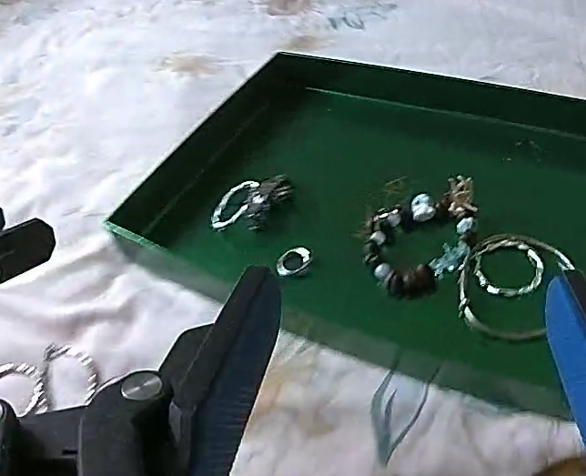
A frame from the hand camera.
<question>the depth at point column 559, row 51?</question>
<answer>Looks like 43.7 centimetres.</answer>
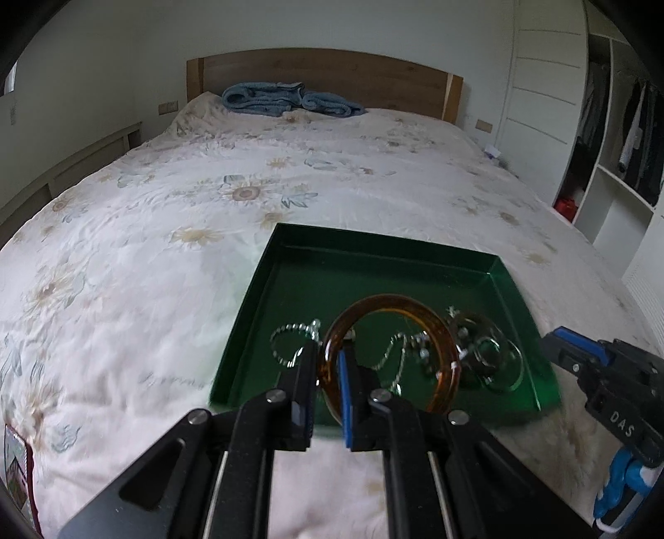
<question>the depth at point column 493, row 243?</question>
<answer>Looks like 37.3 centimetres.</answer>
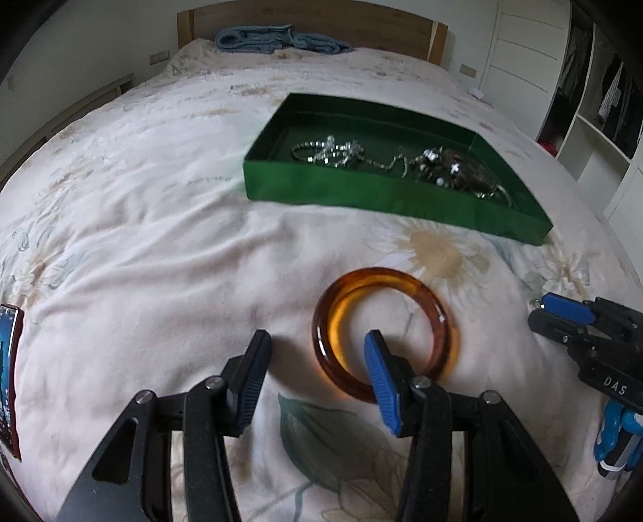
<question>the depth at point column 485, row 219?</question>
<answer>Looks like 17.4 centimetres.</answer>
